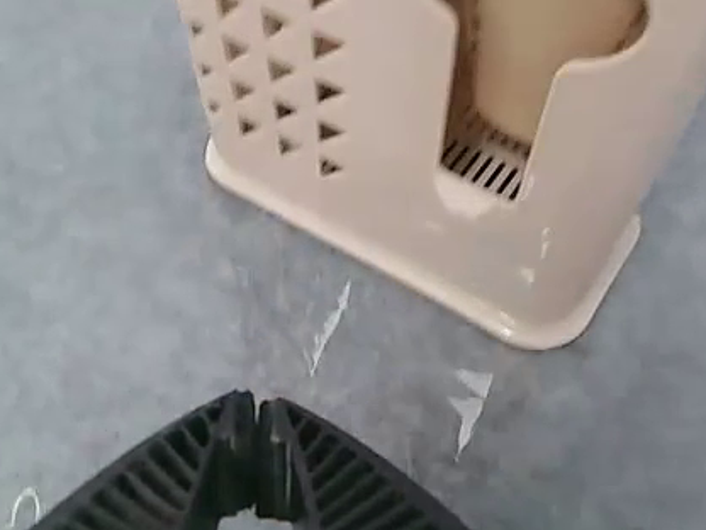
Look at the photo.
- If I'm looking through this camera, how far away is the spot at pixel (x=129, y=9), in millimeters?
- 324 millimeters
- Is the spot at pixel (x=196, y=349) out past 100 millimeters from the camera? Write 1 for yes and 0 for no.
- 1
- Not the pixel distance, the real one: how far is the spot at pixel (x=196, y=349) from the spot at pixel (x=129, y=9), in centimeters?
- 16.8 centimeters
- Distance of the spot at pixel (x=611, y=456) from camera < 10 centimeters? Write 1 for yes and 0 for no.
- 0
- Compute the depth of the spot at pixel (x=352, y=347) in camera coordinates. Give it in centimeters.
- 23.6 centimeters
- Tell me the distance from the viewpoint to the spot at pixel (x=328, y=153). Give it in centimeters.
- 22.2 centimeters
